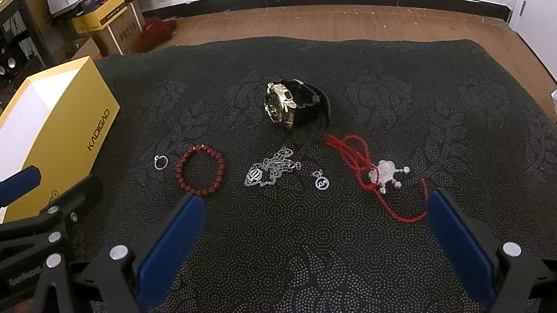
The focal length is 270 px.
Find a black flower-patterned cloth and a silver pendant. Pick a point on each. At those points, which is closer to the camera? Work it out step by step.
Black flower-patterned cloth: at (304, 296), depth ≈ 19.4 cm
Silver pendant: at (387, 168), depth ≈ 26.9 cm
Depths: 19.4 < 26.9
Closer to the camera: black flower-patterned cloth
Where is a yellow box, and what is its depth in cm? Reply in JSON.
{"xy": [100, 17], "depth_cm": 97.7}
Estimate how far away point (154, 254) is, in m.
0.066
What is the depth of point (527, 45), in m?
1.252
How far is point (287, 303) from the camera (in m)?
0.190
